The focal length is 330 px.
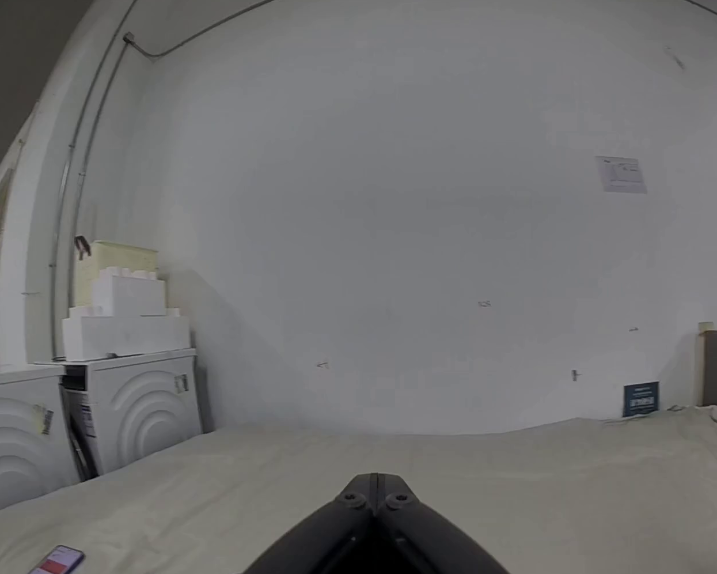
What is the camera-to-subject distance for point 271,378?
133.3 cm

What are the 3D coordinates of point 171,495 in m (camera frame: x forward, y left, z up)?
(0.597, 0.468, -0.482)

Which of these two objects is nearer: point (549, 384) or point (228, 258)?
point (549, 384)

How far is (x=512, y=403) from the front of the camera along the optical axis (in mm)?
1046

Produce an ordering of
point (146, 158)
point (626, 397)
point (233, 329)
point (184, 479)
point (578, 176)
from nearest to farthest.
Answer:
1. point (184, 479)
2. point (626, 397)
3. point (578, 176)
4. point (233, 329)
5. point (146, 158)

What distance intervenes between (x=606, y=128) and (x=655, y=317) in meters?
0.820

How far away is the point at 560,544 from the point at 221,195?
5.853 feet

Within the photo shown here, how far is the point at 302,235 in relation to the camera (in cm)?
135.9

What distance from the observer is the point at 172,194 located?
1.629 m

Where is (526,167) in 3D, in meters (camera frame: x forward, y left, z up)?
(1.131, -0.643, 0.491)

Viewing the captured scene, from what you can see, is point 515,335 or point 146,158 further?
point 146,158

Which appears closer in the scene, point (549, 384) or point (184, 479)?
point (184, 479)

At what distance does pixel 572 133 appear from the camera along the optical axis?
3.564 feet

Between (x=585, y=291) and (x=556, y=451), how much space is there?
61.2 centimetres

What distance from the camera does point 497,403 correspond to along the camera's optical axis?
1.062 metres

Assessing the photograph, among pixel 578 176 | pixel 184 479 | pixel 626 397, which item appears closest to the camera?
pixel 184 479

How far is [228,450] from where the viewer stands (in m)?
0.934

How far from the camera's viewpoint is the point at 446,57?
4.164 ft

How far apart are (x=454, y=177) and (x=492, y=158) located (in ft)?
0.576

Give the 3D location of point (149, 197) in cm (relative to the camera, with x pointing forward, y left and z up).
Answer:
(168.9, 125.2, 57.3)

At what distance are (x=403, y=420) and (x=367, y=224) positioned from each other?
2.542 feet

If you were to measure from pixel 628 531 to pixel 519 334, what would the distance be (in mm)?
807

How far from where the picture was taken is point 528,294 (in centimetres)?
108.2
